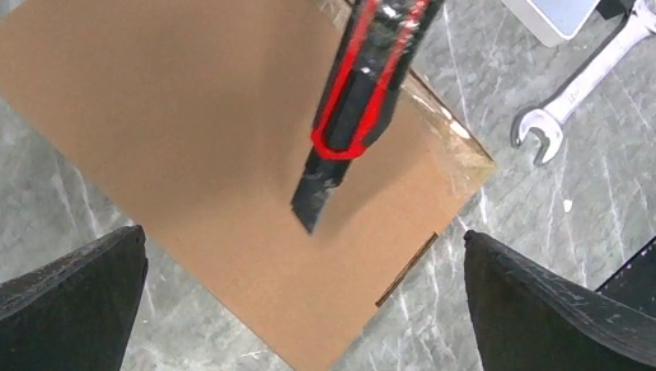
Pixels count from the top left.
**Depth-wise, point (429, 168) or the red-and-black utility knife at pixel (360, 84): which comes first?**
red-and-black utility knife at pixel (360, 84)

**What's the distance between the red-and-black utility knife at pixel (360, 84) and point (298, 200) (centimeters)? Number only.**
6.8

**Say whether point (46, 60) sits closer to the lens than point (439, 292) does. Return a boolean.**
true

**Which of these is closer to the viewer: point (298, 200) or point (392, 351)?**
point (298, 200)

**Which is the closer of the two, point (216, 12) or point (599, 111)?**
point (216, 12)

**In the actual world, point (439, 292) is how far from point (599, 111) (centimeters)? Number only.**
21.9

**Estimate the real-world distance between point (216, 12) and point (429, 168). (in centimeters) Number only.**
15.9

